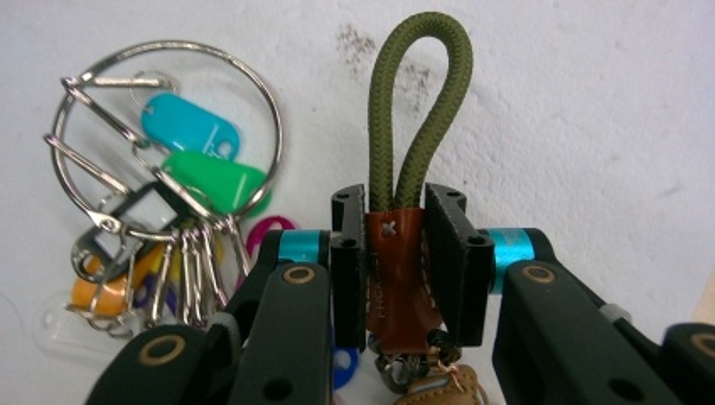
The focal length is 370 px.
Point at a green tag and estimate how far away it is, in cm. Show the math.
Pixel: (221, 181)
Opposite edges: (169, 172), (251, 194)
Span in the image = √((251 − 169)² + (194 − 172)²) = 85 px
Physical span ≈ 3.5 cm
Depth = focal length × physical span ÷ span in the image = 370 × 3.5 ÷ 85 = 15.2 cm
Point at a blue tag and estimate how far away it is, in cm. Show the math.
Pixel: (188, 129)
Opposite edges: (181, 149), (201, 108)
Span in the image = √((201 − 181)² + (149 − 108)²) = 46 px
Physical span ≈ 2.0 cm
Depth = focal length × physical span ÷ span in the image = 370 × 2.0 ÷ 46 = 16.1 cm
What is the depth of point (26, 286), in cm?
15.2
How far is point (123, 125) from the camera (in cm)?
14.9
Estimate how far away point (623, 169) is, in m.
0.142
